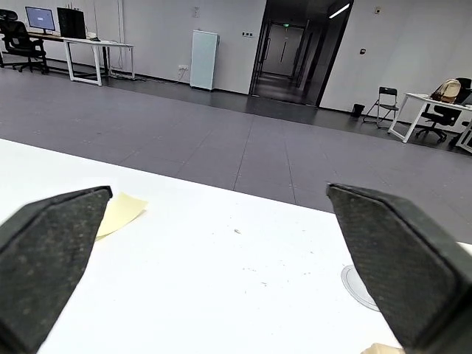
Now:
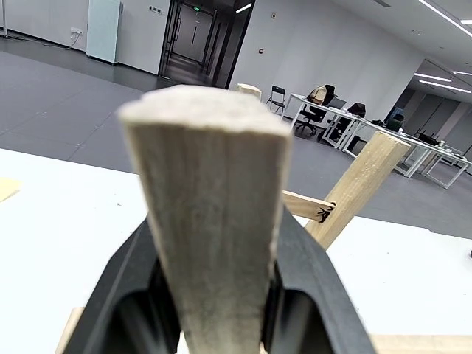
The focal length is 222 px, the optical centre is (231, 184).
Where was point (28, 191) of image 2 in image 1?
[150, 211]
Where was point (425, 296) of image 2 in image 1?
out of view
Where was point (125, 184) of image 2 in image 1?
[236, 205]
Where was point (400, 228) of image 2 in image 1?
out of view
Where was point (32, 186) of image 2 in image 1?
[153, 206]
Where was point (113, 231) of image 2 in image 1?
[230, 264]
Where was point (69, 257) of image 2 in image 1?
[188, 296]
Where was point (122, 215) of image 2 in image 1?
[238, 244]
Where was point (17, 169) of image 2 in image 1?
[141, 188]
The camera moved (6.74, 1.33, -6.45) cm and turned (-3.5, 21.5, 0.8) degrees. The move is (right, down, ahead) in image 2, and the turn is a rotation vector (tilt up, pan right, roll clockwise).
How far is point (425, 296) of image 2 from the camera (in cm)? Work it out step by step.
Same point in image 1: out of view, so can't triangulate
Depth ≈ 41.4 cm
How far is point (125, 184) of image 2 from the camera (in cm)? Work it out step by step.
Same point in image 1: (236, 205)
Lens distortion: small
Corrected for the turn = (236, 205) rotated by (3.5, -21.5, -0.8) degrees = (150, 193)
Shift in x = 150 - 125 = 25 px
Pixels from centre = 150 - 231 = -81 px
Depth = (focal length * move right - pixels from centre * move ahead) / shift = (222 * 6.74 - (-81) * (-6.45)) / 25 = (1496.28 - 522.45) / 25 = 973.83 / 25 = 39.0 cm
